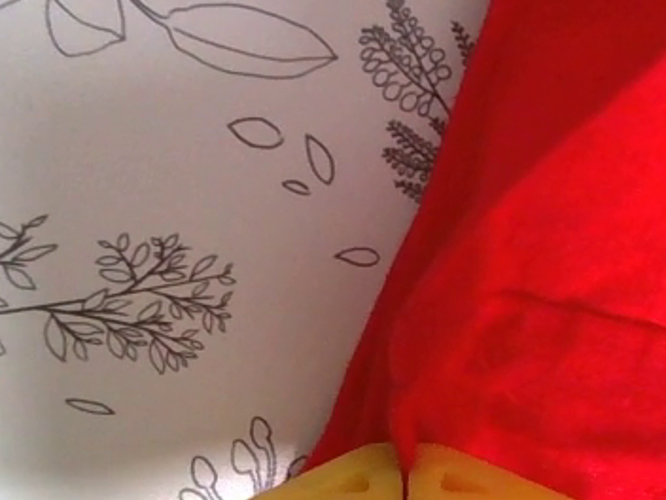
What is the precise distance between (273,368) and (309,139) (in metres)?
0.031

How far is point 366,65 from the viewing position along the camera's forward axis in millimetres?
94

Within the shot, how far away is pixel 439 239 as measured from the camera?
3.89 inches

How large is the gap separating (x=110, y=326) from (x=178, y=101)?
29 mm

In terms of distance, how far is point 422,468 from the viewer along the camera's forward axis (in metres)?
0.083

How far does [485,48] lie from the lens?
3.76 inches

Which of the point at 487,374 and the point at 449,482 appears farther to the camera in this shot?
the point at 487,374

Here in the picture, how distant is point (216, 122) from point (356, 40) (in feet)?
0.067

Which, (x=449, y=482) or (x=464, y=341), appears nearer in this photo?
(x=449, y=482)

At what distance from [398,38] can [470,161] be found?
0.062 ft

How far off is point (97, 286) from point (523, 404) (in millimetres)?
60

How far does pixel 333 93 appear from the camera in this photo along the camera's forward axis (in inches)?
3.70

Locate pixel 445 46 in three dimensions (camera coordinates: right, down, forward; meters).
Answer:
(0.015, -0.027, 0.096)

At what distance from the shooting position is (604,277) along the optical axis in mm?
104

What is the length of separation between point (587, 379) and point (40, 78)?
0.274ft

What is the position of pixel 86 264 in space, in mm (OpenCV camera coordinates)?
(-30, 2, 92)

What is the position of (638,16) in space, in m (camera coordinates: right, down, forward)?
(0.041, -0.031, 0.095)

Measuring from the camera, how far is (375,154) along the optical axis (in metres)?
0.097

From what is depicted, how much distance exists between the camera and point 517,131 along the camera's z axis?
0.313ft

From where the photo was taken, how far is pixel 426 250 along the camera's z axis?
9.9 cm
